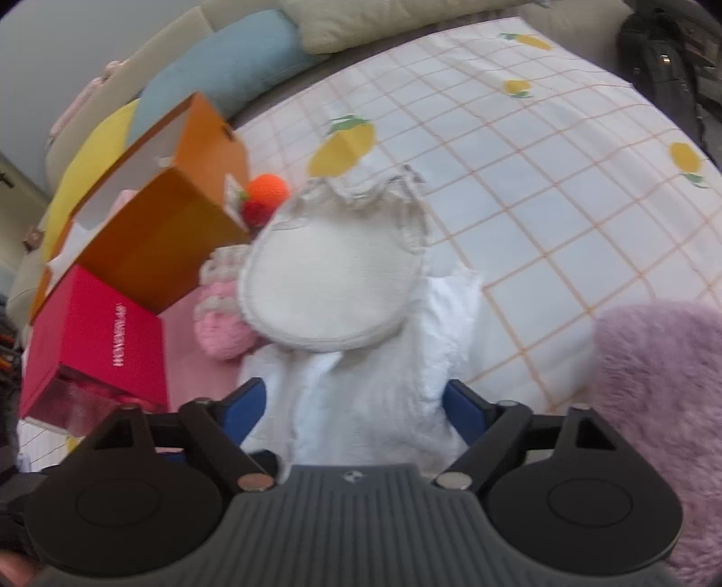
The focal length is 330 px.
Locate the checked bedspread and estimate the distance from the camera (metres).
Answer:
[541,203], 0.210 metres

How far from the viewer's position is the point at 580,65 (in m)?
0.271

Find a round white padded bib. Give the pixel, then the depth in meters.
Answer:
(329, 280), 0.233 meters

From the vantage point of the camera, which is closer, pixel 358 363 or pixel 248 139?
pixel 358 363

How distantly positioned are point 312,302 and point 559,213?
0.183m

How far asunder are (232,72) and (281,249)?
0.424m

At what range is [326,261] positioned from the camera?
0.242m

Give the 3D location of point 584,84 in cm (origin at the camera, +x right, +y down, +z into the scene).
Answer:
(24.9, -24.1, 24.6)

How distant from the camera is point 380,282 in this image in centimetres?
23.1

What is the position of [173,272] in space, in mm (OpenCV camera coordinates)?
(-171, -30, 285)

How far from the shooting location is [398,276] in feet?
0.746

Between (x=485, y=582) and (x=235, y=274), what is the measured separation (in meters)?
0.248

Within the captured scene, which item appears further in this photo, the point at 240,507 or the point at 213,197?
the point at 213,197

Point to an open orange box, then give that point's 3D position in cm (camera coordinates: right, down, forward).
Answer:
(166,235), at (-15.9, -5.9, 25.0)

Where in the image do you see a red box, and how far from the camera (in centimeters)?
[99,342], 21.4 centimeters

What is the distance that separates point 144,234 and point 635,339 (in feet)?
1.095

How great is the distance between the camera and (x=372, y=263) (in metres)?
0.242

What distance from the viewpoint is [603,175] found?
19.7 centimetres

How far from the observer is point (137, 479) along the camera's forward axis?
5.0 centimetres

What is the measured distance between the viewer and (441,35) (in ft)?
1.217

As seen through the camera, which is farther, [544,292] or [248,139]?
[248,139]
